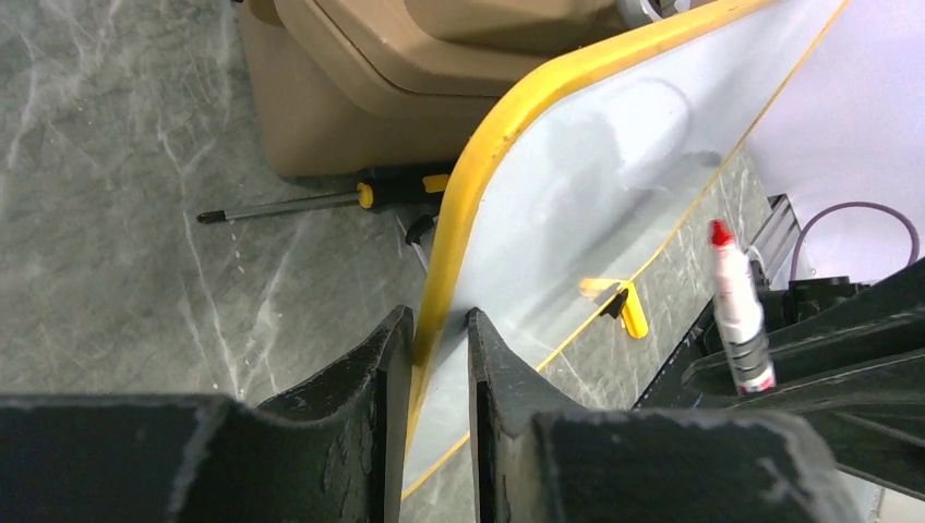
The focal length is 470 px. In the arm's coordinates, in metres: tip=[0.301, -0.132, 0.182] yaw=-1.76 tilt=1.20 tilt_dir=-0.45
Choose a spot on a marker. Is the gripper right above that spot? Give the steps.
Marker: at (736, 311)
Spot straight below the gripper: (294, 343)
Error right in the picture ~ 0.039 m
Error up in the picture ~ -0.002 m
Picture right, in the arm's axes = (cos(yaw), sin(yaw)) = (cos(-1.76), sin(-1.76)) = (-0.188, -0.982)
Picture up, in the arm's axes = (-sin(yaw), cos(yaw)) = (0.982, -0.188)
Move = error right * picture right + error up * picture up = 0.039 * (-0.188, -0.982) + (-0.002) * (0.982, -0.188) = (-0.009, -0.038) m
Goal = tip + move = (0.301, -0.132) + (-0.009, -0.038) = (0.292, -0.170) m
Distance to move = sqrt((-0.009)**2 + (-0.038)**2) = 0.039 m
Lined up (within 0.02 m)? 0.039 >= 0.02, so no
